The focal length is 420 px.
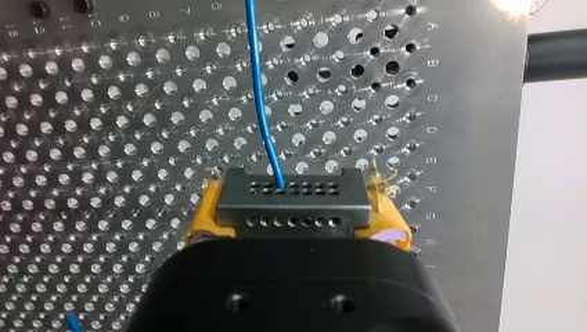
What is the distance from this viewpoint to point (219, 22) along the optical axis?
253 mm

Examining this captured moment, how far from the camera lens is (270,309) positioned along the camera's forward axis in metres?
0.07

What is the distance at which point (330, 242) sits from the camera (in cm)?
8.9

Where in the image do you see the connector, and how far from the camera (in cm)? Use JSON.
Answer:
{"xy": [291, 198], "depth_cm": 11.8}

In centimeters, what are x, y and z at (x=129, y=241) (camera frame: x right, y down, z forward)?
(-13.0, 5.0, 32.8)

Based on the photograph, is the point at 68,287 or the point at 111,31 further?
the point at 68,287

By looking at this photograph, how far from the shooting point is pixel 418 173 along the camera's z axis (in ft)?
0.96

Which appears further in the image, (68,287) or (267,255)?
(68,287)

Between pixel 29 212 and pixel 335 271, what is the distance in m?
0.33

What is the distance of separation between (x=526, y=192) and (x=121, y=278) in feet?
1.06

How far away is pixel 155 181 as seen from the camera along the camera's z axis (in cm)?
30.2

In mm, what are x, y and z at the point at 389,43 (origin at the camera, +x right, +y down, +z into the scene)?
(58, -83, 258)

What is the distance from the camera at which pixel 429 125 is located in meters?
0.28

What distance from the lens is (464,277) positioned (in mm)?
321

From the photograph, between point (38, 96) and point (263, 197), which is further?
point (38, 96)

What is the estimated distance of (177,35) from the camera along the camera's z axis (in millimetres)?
259

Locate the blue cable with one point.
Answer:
(259,89)

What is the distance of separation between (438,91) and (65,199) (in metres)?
0.28

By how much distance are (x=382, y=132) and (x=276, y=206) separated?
0.611ft
